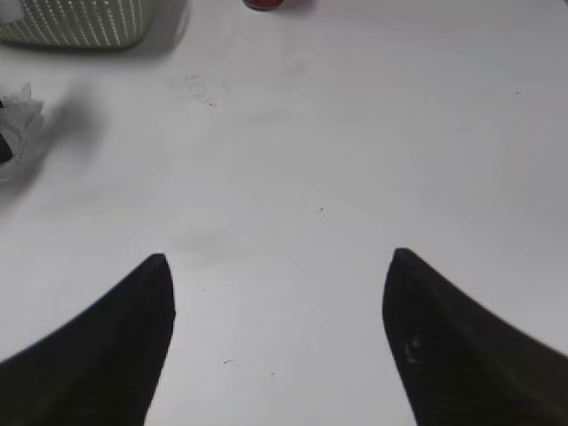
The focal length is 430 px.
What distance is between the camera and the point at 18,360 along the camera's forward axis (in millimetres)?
72

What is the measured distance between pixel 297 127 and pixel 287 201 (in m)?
0.09

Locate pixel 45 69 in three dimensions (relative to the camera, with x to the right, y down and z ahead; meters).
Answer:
(-0.249, -0.132, 0.456)

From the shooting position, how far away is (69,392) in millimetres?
64

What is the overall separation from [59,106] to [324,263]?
29.9 cm

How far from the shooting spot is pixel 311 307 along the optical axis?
0.33 m

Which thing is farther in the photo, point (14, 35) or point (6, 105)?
point (14, 35)

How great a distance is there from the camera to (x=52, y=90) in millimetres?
439

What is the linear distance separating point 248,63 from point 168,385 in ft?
1.09

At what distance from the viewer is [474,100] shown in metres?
0.47

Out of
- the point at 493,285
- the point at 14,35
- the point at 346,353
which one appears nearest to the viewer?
the point at 346,353

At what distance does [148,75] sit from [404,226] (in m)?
0.30

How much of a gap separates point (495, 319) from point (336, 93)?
1.309 feet

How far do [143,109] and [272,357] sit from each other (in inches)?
10.58

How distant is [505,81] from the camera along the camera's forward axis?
1.595 ft

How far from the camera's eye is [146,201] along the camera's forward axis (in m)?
0.37

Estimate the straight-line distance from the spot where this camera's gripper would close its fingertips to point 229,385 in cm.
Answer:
20.6

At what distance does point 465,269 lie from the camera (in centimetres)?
35.4

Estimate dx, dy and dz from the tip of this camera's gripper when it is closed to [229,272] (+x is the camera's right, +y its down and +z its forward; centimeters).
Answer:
(-4.3, 3.4, 22.0)

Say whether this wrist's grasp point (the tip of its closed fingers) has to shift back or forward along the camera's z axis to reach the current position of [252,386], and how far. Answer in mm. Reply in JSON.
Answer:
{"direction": "forward", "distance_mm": 175}

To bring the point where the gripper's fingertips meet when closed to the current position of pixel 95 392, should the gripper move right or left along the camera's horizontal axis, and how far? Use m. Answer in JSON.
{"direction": "left", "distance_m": 0.030}

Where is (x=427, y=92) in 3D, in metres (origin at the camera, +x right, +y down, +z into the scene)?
(0.152, -0.112, 0.469)

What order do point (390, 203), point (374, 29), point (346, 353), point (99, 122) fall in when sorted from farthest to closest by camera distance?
1. point (374, 29)
2. point (99, 122)
3. point (390, 203)
4. point (346, 353)

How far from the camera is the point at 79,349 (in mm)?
75

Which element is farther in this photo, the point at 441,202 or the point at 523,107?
the point at 523,107

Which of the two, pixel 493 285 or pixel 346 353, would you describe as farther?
pixel 493 285

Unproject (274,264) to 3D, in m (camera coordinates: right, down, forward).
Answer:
(-0.009, 0.054, 0.347)
